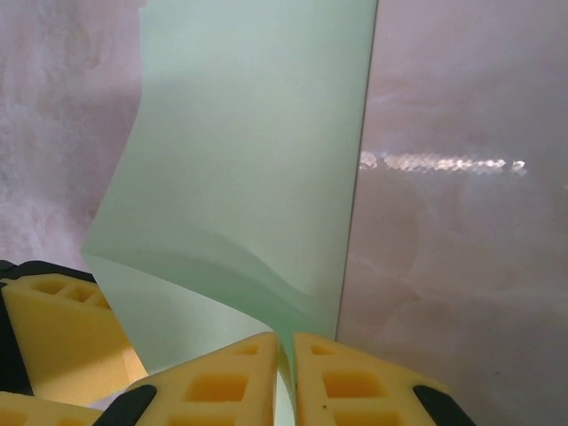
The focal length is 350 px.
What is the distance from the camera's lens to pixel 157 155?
135mm

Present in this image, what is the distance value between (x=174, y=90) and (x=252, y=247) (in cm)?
6.2

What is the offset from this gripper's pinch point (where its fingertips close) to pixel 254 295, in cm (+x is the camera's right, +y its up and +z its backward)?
(-1.0, 1.0, -2.1)

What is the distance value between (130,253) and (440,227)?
0.14 m

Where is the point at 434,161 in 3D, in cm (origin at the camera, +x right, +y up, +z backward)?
(3.2, 1.2, -7.5)

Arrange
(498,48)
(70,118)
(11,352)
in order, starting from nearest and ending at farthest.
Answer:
1. (498,48)
2. (11,352)
3. (70,118)

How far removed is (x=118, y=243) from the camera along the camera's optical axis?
6.58 inches

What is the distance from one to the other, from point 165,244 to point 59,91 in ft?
0.37

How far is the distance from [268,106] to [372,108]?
0.03m

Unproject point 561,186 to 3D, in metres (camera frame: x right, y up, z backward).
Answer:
(0.050, 0.005, -0.062)

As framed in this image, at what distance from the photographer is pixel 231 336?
126 mm

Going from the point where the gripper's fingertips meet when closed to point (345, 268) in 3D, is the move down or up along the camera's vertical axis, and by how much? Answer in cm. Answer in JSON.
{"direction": "up", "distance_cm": 2.2}

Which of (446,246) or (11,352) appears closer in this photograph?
(446,246)

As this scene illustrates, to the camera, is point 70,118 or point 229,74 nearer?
point 229,74

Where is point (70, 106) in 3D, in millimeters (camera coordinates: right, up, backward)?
(-109, 57, -176)

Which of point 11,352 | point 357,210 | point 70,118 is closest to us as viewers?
point 357,210

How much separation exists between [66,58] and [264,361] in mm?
180

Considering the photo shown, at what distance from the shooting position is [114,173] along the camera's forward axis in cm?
16.0

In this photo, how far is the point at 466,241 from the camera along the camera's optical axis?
2.89 inches

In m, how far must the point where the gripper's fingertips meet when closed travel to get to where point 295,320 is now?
0.01

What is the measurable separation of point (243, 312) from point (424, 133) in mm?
80

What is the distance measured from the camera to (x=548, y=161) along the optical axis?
0.206 ft

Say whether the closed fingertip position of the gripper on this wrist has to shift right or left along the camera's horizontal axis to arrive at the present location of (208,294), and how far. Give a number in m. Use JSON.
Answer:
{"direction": "left", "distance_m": 0.029}

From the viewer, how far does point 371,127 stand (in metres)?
0.08

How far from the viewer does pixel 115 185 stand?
161 millimetres

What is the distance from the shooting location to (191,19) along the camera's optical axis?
0.11m
